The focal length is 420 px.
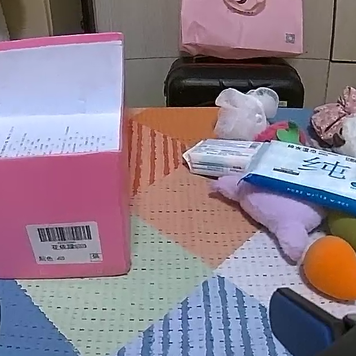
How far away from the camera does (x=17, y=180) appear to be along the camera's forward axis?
0.806ft

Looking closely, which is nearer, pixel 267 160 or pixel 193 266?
pixel 193 266

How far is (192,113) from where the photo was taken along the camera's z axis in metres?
0.530

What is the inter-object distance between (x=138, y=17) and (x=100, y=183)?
0.962 meters

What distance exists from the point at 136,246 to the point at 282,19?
847mm

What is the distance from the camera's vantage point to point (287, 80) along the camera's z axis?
1009mm

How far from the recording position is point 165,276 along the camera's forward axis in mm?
307

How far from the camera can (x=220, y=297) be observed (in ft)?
0.952

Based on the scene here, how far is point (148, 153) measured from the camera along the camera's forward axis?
1.492 feet

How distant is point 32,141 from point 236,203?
24.8cm

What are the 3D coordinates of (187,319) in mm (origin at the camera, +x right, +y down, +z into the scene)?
(8, 95, 273)

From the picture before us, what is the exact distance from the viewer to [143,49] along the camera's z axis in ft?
3.795

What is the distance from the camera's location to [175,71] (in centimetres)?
104.6

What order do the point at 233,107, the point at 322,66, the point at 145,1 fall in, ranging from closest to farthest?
the point at 233,107 → the point at 145,1 → the point at 322,66

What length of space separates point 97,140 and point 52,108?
91 millimetres

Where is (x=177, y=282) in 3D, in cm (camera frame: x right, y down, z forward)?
(0.1, 7.6, 30.3)

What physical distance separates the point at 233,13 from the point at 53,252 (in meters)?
0.875

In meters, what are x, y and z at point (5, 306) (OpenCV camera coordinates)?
(-0.123, 0.093, 0.275)

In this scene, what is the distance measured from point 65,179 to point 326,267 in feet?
0.613

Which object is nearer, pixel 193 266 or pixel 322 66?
pixel 193 266

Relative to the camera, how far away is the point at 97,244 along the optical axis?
28.2 cm

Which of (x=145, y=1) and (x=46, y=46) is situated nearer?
(x=46, y=46)

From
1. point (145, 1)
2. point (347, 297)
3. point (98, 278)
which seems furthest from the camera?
point (145, 1)
